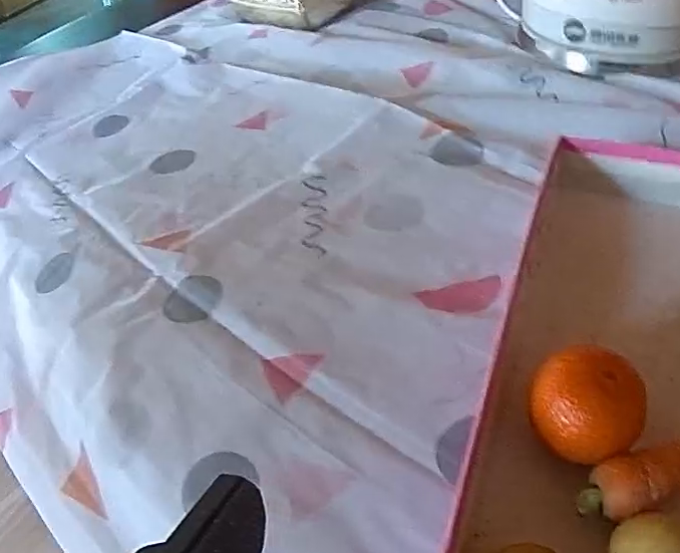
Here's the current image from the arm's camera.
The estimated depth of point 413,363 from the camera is 9.4 inches.
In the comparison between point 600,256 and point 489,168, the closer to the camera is point 600,256.
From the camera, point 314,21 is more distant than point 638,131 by 8.6 inches.
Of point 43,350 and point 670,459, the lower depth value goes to point 670,459.
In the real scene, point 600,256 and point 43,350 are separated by 10.9 inches, point to point.
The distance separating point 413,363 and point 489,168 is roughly 5.6 inches.
